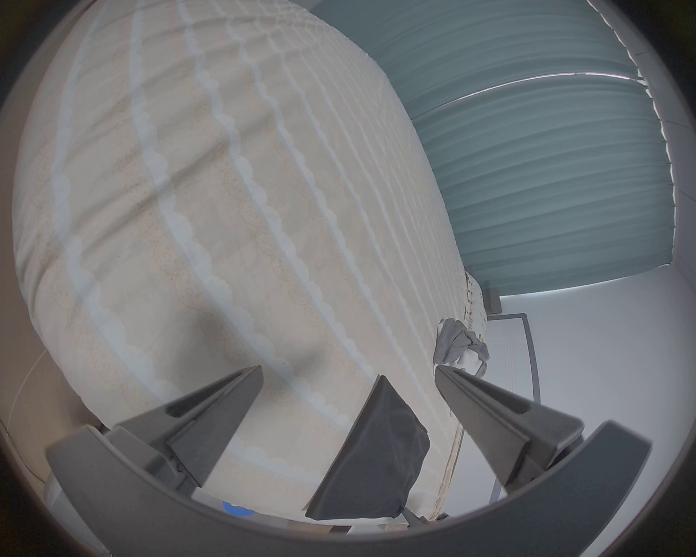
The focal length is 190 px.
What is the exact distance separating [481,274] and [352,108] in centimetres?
174.3

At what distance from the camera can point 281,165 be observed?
17.9cm

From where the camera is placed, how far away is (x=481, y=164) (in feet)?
3.50

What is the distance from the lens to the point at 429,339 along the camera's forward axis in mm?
457

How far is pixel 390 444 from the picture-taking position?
237 millimetres

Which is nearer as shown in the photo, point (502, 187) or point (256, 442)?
point (256, 442)

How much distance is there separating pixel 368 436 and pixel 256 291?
0.23 m

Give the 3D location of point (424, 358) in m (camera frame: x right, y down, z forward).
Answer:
(0.187, 0.190, 0.413)

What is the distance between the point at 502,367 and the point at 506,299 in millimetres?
780

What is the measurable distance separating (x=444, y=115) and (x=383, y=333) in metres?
1.59

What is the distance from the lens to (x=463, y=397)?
0.06m

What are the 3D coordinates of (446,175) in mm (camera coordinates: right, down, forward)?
(773, -797, 1245)

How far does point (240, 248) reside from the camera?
0.459 ft

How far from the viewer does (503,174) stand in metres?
1.01

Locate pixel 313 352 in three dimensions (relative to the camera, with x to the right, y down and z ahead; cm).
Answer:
(-3.4, 7.4, 18.1)

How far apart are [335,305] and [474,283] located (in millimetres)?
1389

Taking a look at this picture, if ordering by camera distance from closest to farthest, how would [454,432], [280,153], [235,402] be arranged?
[235,402]
[280,153]
[454,432]

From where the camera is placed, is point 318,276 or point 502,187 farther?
point 502,187

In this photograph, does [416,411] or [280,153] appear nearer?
[280,153]

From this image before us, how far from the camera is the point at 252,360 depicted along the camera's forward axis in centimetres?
13.4

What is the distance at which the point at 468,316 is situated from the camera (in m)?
0.98

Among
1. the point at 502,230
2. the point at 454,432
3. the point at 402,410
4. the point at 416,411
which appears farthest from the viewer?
the point at 502,230

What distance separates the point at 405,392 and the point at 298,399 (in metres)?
0.25
